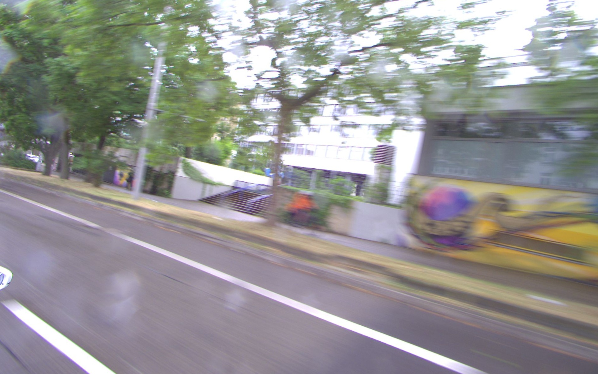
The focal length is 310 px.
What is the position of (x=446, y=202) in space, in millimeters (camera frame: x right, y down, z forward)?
(5903, 283, 12454)

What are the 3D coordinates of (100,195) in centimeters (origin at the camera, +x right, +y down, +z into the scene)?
(-885, 1, 1360)

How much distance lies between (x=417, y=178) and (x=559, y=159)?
4.72 m

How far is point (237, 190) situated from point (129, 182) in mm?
11070

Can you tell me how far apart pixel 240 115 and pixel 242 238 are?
18.0 ft

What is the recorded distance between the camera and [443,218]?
12.4 metres

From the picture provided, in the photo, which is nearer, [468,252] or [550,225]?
[550,225]

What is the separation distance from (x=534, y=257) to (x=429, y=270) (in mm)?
5810

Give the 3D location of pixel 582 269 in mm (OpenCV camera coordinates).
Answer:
(8785, 2205, 9573)

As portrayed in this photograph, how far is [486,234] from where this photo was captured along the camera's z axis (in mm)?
11393

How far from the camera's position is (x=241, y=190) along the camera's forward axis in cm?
2805

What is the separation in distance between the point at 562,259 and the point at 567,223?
114cm

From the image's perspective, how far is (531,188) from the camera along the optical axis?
1067cm

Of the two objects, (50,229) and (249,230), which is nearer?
(50,229)

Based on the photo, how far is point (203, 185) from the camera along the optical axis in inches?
1058

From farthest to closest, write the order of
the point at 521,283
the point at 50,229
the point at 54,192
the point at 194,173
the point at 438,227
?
the point at 194,173
the point at 54,192
the point at 438,227
the point at 521,283
the point at 50,229

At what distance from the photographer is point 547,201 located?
10.3m

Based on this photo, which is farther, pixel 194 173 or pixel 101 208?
pixel 194 173

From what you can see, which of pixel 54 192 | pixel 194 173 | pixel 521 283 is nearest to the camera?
pixel 521 283

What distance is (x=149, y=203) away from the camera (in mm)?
13067

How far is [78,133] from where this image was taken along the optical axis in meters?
24.8

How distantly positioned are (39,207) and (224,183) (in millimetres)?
18689

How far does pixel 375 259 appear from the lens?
7.27 m
